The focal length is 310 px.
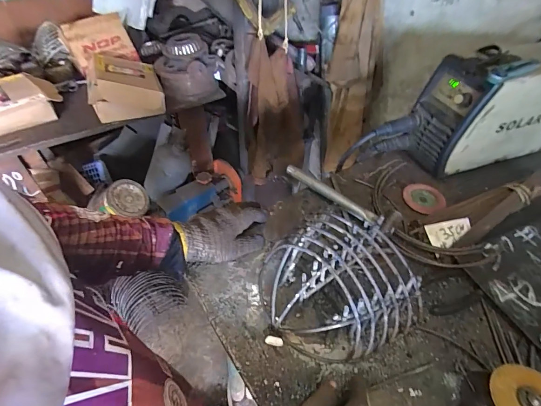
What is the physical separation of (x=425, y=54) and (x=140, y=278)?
132.7 cm

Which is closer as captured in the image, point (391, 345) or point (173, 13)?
point (391, 345)

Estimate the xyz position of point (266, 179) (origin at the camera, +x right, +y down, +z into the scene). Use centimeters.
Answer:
(-1.8, -9.7, 126.2)

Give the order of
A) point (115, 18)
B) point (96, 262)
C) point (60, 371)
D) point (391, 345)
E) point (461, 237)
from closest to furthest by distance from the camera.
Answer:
point (60, 371) → point (96, 262) → point (391, 345) → point (461, 237) → point (115, 18)

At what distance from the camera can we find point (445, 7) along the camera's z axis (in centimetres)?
88.3

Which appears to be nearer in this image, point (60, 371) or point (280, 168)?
point (60, 371)

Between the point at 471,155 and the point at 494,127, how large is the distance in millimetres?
70

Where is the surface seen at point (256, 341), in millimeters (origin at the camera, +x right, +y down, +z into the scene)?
(-19, 197, 442)

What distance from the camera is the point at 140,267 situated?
0.436 meters

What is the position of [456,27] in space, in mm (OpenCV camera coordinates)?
(532, -500, 889)

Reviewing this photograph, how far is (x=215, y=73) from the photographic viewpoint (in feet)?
4.028

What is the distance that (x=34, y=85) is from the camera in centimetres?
100.6

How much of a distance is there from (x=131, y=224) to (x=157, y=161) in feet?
2.864

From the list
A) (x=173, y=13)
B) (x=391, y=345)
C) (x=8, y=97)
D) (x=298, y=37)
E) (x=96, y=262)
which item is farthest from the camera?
(x=173, y=13)

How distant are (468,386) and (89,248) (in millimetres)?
526

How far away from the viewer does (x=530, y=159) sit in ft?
2.438

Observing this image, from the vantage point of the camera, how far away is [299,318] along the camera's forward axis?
0.475 meters

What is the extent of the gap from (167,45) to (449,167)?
3.266 ft

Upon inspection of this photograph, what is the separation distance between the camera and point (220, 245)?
1.600ft

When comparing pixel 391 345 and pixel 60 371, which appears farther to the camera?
pixel 391 345

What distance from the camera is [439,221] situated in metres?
0.584

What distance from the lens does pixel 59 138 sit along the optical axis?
96.0 centimetres

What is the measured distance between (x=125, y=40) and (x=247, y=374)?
4.168 ft
